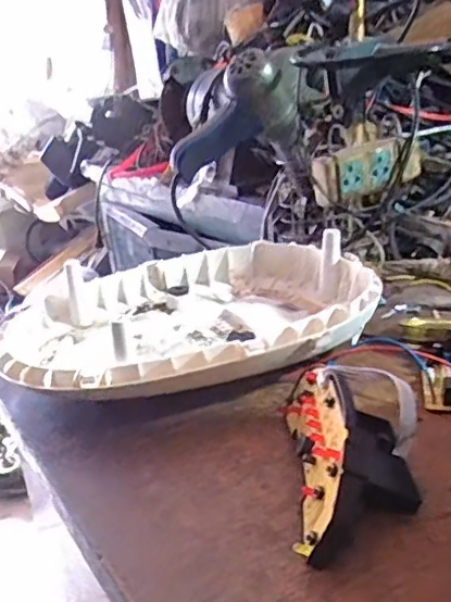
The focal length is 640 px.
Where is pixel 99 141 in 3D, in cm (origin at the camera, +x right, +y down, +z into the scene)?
(-37.1, -46.0, 192.2)

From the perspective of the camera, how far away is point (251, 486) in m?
0.422

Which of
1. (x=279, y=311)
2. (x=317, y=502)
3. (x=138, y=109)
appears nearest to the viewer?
(x=317, y=502)

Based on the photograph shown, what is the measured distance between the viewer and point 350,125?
896mm

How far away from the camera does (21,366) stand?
20.07 inches

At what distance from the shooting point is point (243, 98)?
791mm

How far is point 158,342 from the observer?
2.120 feet

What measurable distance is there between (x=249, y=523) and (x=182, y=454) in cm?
9.1

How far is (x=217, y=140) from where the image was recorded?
0.755m

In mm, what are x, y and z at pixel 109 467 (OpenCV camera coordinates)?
(-83, 119, 445)

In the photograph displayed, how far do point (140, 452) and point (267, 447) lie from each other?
94 mm

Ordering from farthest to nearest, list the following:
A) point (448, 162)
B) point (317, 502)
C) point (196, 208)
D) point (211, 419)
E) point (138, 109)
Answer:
point (138, 109)
point (196, 208)
point (448, 162)
point (211, 419)
point (317, 502)

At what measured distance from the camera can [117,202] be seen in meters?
1.761

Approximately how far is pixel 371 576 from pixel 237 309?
15.00 inches

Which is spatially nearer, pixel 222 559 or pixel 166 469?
pixel 222 559

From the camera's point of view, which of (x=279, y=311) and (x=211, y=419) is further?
(x=279, y=311)

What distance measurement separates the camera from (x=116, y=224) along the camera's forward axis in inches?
70.81

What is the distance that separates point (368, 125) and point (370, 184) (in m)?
0.111

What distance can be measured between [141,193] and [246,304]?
0.973 m

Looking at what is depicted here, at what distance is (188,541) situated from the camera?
373 mm

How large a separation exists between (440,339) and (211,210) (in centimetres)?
75.4

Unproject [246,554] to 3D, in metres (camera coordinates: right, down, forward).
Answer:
(0.012, 0.146, 0.359)

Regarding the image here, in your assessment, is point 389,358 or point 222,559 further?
point 389,358
